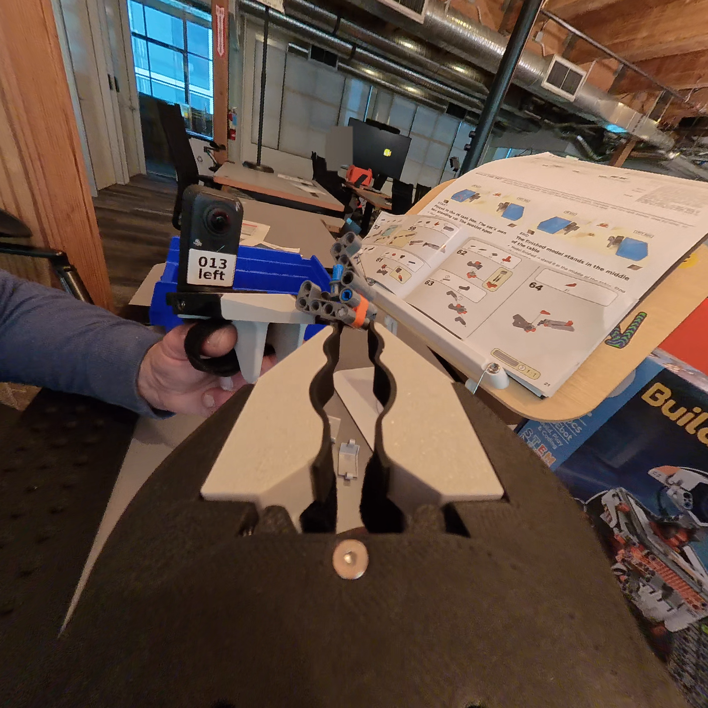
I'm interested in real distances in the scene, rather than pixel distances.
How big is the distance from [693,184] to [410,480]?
51.0 cm

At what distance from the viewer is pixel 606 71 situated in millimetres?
4358

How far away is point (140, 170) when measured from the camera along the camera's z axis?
194.50 inches

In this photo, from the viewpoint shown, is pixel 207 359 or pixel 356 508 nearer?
pixel 207 359

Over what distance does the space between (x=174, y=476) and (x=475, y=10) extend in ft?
20.393

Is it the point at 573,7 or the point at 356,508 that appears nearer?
the point at 356,508

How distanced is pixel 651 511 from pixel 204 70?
721.5cm

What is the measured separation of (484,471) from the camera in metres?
0.068

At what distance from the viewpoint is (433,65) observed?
14.991ft

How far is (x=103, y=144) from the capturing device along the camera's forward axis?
3.681 metres

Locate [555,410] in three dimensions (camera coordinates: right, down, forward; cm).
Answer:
(17.8, 5.0, 26.3)

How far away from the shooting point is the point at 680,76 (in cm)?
386.0

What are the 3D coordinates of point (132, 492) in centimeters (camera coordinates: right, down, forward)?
(-20.9, 13.1, 28.0)

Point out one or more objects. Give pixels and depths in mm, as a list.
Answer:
- small grey beam assembly [337, 291]: 137 mm

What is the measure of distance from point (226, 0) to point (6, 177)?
4.896 metres

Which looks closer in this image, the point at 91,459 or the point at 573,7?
the point at 91,459

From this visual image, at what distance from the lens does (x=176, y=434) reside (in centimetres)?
34.2

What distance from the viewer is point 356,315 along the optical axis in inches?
5.28
